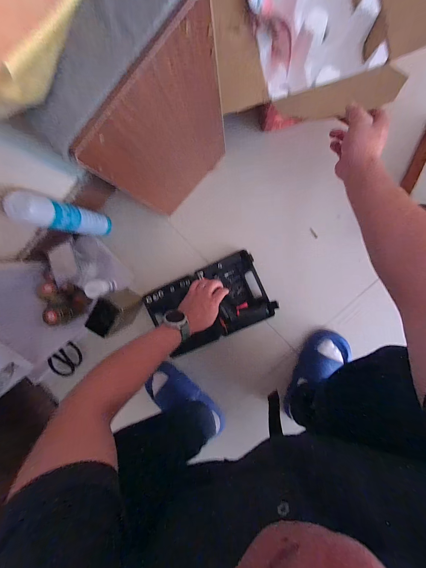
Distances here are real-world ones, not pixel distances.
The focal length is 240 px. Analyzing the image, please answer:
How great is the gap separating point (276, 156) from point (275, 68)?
186 mm

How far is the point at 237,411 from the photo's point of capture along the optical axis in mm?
718

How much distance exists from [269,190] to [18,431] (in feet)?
3.448

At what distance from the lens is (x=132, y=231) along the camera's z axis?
0.707 meters

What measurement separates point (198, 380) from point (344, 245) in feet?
1.901

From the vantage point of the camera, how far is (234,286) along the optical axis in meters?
0.695

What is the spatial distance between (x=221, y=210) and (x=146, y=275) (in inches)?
11.93

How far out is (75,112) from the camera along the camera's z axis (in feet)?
0.907

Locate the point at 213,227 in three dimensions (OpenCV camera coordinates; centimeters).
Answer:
(0.1, -17.5, 73.2)

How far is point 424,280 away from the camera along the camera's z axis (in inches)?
12.66

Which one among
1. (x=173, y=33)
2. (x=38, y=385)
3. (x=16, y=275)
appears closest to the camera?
(x=173, y=33)

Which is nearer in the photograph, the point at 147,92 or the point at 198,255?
the point at 147,92

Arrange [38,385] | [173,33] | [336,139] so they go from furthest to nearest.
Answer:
[38,385]
[336,139]
[173,33]

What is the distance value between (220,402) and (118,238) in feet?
1.924

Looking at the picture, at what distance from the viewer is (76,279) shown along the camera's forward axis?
2.207 feet

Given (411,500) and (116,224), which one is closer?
(411,500)

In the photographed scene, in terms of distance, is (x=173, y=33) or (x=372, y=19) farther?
(x=372, y=19)

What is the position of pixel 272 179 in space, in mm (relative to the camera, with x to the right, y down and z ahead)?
(171, -303, 685)

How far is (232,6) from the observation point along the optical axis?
0.562 metres

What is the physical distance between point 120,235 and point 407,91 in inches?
37.14

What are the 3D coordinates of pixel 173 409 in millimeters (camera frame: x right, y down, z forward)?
(-118, 371, 702)

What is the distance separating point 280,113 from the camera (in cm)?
59.6

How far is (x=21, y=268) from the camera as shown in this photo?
0.623 m
